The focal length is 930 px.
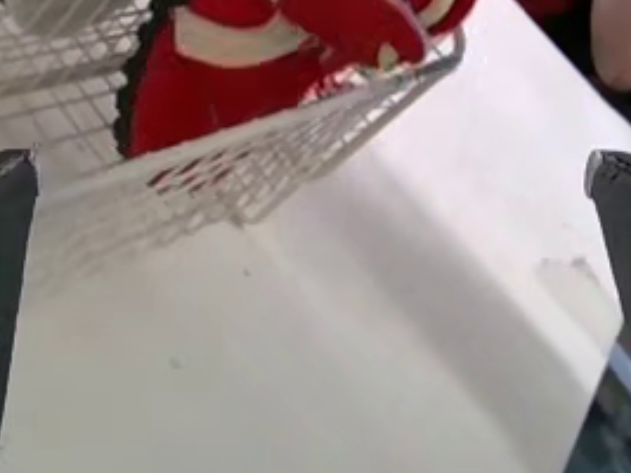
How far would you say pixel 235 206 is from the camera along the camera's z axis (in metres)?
0.35

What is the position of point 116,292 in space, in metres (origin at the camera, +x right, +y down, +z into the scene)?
(-0.063, 0.018, 0.295)

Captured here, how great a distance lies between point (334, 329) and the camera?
14.36 inches

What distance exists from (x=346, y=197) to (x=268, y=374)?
12.2 centimetres

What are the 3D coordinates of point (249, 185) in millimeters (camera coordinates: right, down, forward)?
(-24, -18, 331)

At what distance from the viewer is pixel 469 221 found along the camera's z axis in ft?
1.62

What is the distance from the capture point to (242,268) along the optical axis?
347 millimetres

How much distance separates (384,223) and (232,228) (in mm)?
100

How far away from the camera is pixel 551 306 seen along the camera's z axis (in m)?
0.50

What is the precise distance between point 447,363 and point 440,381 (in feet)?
0.04

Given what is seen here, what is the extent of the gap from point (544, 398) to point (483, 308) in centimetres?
4.7

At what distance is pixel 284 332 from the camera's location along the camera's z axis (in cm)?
34.4

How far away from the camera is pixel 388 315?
1.301ft

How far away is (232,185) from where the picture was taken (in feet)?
1.05

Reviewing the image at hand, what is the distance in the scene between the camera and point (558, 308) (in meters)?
0.51

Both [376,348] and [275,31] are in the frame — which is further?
[376,348]

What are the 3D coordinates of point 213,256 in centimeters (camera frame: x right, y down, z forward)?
(-3.7, 0.7, 33.9)

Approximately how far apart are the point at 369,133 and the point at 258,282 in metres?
0.07

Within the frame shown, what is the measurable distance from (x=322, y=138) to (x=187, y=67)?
0.198 ft

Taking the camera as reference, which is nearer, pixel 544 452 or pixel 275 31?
pixel 275 31
